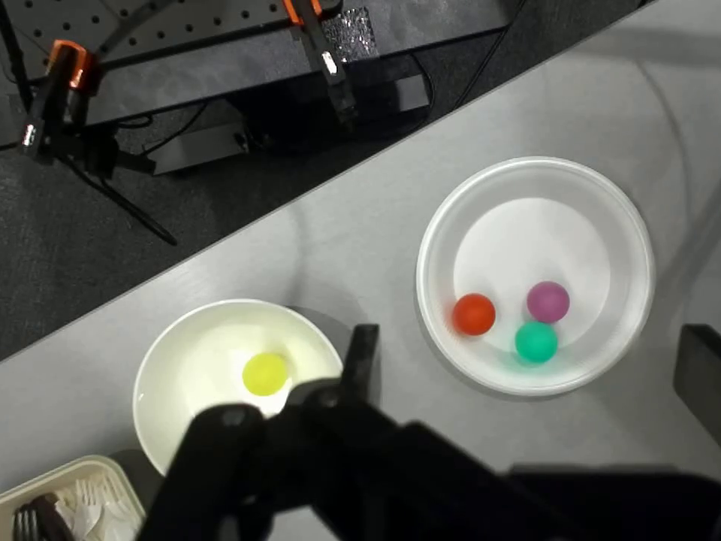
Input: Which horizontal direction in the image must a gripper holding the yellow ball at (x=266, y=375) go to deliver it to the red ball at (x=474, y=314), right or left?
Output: right
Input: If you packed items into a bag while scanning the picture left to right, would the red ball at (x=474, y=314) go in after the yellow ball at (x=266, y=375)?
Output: yes
